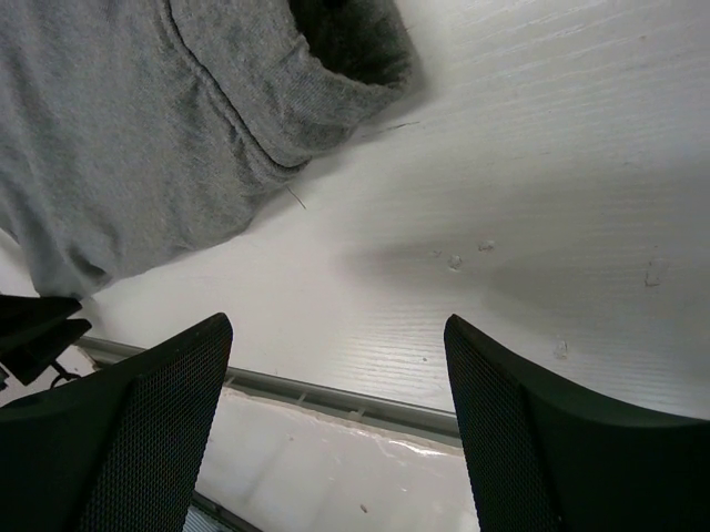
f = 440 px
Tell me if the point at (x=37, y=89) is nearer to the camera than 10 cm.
nope
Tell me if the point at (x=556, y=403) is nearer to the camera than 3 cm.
nope
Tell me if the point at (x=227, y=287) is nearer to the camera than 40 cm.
yep
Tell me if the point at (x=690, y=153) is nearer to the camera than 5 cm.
nope
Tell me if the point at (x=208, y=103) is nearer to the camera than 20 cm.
yep
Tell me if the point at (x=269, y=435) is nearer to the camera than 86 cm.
yep
